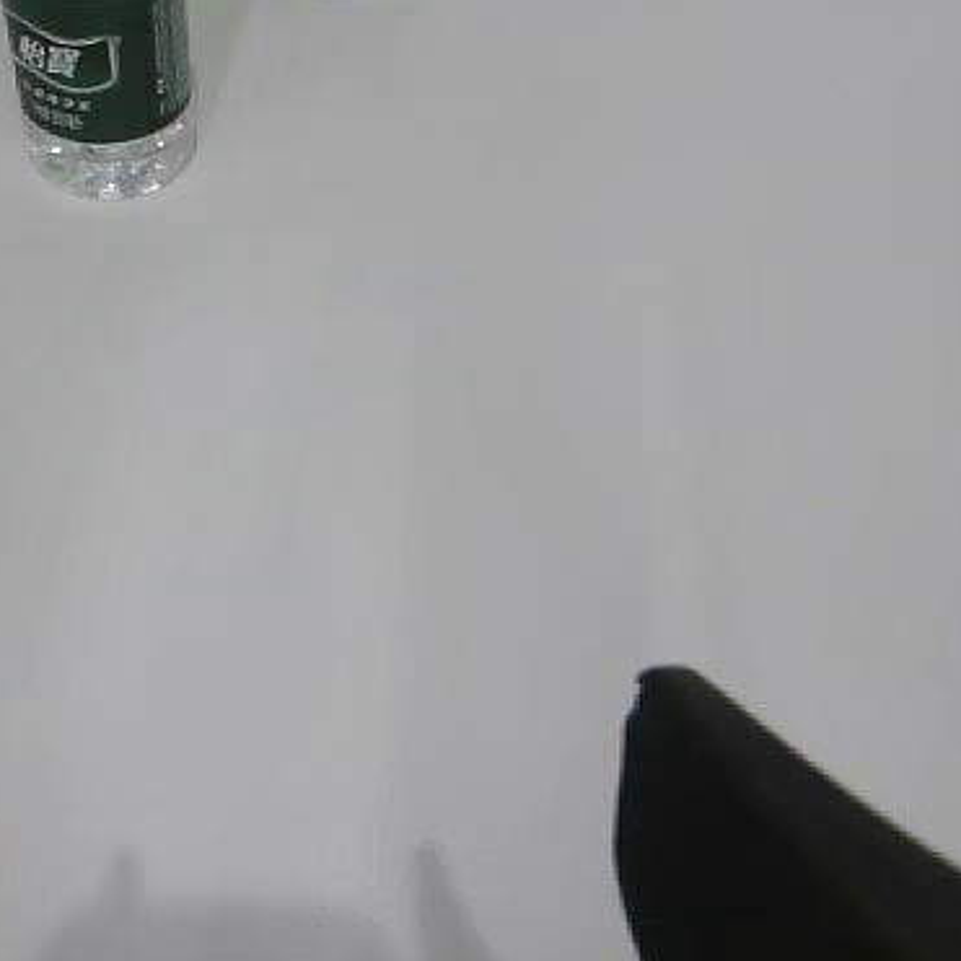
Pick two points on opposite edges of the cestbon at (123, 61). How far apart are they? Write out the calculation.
True size ~ 5.4 cm
Edges: (13, 70), (189, 57)
Apparent size = sqrt((189 - 13)**2 + (70 - 57)**2) = 176 px
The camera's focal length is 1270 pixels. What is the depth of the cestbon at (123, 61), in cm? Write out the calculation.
Depth = focal length * true size / apparent size = 1270 * 5.4 / 176 = 39.0 cm
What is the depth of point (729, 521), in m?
0.346
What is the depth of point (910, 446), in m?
0.363
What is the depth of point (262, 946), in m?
0.279
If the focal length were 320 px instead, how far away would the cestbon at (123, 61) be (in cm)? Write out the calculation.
Depth = focal length * true size / apparent size = 320 * 5.4 / 176 = 9.8 cm
